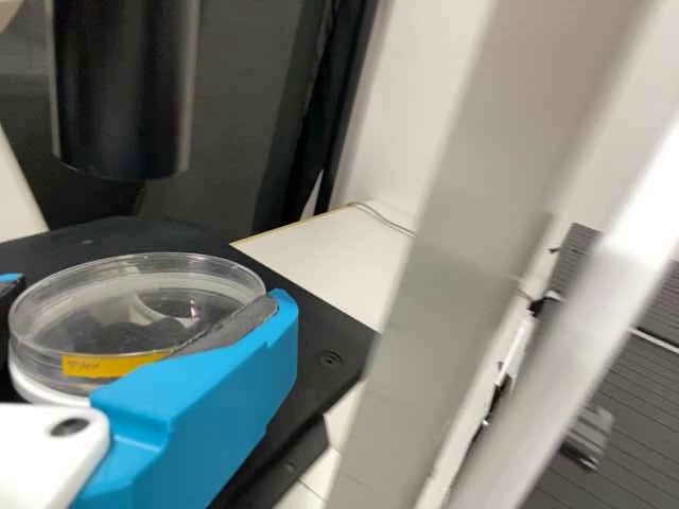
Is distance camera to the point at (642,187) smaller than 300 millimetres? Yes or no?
yes

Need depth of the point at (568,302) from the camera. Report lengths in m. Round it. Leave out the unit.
0.18

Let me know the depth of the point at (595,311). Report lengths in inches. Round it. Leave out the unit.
7

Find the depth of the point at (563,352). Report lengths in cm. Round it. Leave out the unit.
17

